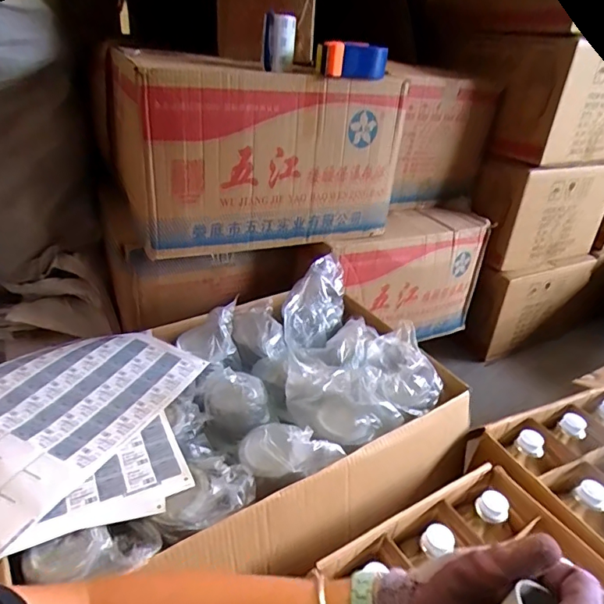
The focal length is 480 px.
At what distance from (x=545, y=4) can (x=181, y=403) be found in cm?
127.3

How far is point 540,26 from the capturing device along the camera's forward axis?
1.221 meters

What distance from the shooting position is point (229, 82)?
84.0 centimetres

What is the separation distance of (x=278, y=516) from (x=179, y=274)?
2.078 ft

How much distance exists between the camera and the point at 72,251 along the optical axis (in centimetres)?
128.5

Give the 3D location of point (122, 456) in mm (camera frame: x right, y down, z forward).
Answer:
(-256, 222, 680)

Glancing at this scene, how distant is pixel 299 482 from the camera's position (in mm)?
662

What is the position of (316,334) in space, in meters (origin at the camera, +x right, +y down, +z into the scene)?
(0.029, 0.064, 0.941)

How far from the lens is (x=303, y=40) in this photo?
39.68 inches

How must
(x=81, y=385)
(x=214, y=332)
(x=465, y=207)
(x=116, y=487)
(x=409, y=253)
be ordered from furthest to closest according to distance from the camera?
1. (x=465, y=207)
2. (x=409, y=253)
3. (x=214, y=332)
4. (x=81, y=385)
5. (x=116, y=487)

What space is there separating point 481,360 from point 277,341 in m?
0.959

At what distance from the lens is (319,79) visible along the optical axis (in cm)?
92.7

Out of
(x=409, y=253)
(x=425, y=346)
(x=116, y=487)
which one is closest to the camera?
(x=116, y=487)

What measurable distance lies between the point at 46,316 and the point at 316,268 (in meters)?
0.804

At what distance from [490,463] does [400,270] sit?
0.560m

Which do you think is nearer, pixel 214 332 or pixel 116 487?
pixel 116 487

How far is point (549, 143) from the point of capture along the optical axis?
1308mm

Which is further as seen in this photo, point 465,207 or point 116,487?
point 465,207

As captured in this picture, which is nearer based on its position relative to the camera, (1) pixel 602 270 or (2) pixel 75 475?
(2) pixel 75 475

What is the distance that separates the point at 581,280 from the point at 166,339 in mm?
1462

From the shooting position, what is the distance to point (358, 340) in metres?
0.918

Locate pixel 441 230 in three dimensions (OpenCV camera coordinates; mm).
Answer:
(383, -196, 1306)

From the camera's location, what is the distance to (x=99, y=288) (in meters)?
1.262
